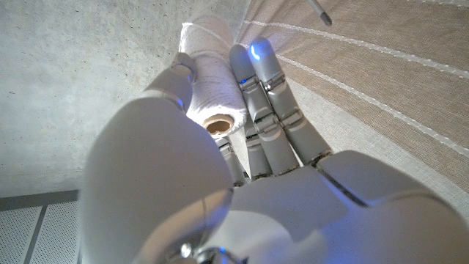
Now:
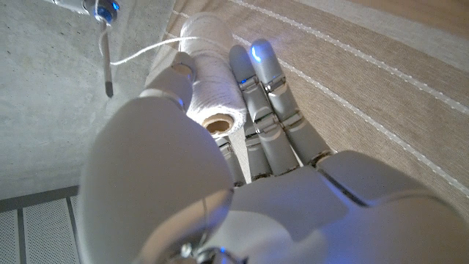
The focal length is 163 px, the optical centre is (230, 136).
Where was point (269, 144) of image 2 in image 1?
moved
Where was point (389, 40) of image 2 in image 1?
out of view
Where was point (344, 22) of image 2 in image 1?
out of view
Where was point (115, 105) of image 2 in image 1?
hidden
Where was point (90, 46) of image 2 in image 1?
hidden
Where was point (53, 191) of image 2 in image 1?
hidden
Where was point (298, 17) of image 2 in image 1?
out of view
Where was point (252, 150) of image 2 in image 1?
moved
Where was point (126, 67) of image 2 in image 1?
hidden
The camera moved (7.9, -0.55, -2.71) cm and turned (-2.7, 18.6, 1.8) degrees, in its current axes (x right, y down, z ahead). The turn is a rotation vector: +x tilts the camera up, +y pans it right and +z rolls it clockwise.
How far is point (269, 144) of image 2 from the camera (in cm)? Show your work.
Match in image 1: it moved, so can't triangulate
Depth ≈ 10.8 cm
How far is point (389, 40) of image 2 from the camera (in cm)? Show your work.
Match in image 1: out of view, so can't triangulate
Depth ≈ 39.2 cm
